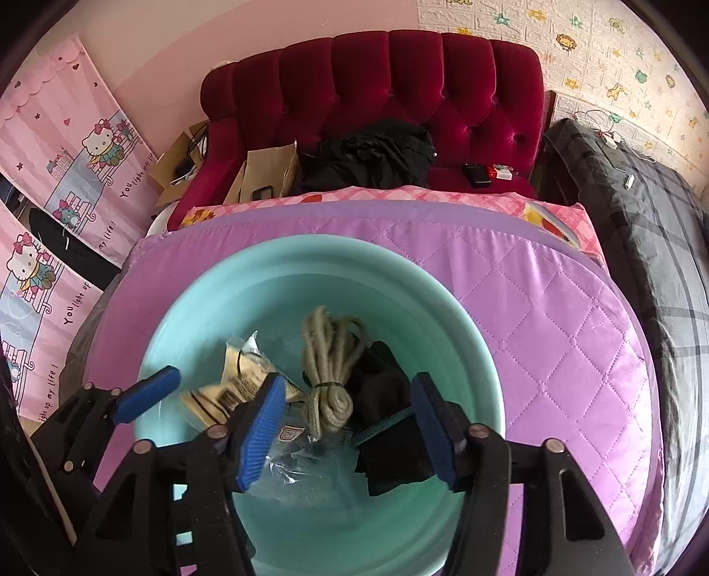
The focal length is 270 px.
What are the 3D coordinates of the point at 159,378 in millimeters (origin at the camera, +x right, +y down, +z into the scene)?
(-129, 48, 148)

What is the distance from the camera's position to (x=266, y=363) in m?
0.196

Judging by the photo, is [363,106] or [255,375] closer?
[255,375]

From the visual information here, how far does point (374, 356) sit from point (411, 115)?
0.856 metres

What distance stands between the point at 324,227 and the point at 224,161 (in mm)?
785

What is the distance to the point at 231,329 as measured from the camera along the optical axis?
23.2 cm

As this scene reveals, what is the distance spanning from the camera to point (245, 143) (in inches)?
33.52

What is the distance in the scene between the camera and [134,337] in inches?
11.99

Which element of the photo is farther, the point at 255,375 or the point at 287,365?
the point at 287,365

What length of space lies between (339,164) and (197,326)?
66.4 cm

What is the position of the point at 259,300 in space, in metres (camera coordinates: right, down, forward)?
(-0.077, -0.006, 0.226)

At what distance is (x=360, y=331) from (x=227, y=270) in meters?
0.118

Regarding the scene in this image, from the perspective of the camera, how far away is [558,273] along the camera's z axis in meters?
0.235

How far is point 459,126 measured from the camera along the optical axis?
0.708 m

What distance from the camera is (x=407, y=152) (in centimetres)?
68.3

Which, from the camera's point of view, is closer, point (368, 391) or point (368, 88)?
point (368, 391)

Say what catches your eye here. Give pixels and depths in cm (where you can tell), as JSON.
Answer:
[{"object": "purple quilted mat", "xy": [576, 337], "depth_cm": 20.4}, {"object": "coiled beige cord", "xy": [330, 377]}, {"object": "red tufted sofa", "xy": [377, 84], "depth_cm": 65.3}]

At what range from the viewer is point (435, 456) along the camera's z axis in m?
0.083
